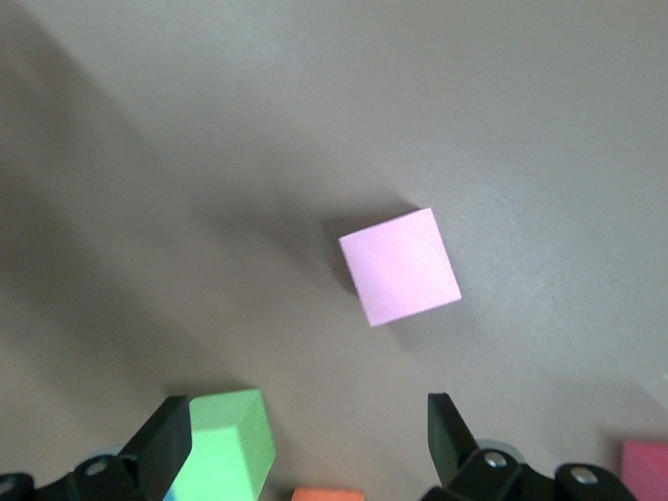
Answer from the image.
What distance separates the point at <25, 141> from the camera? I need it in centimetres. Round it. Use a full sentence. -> The distance from the camera to the point at <25, 141> is 33 centimetres.
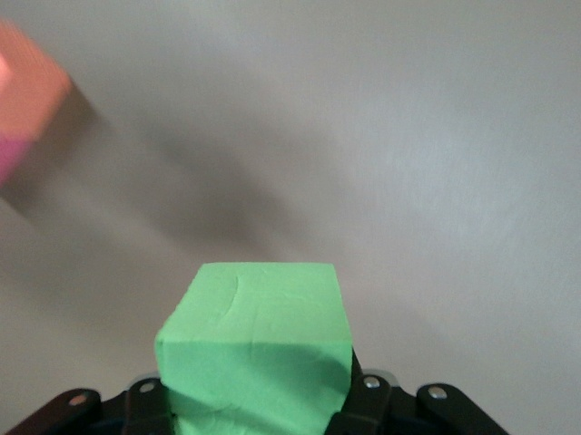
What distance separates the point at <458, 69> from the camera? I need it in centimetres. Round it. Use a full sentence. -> The distance from the camera to the point at <458, 69> is 25 centimetres.
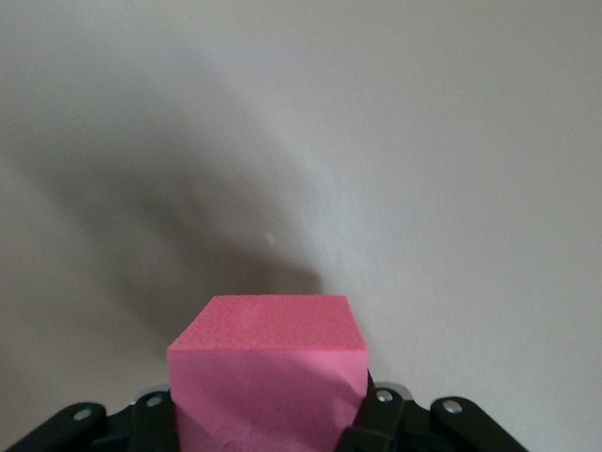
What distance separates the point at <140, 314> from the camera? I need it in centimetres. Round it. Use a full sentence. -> The distance from the camera to the point at <140, 314> is 18 centimetres.
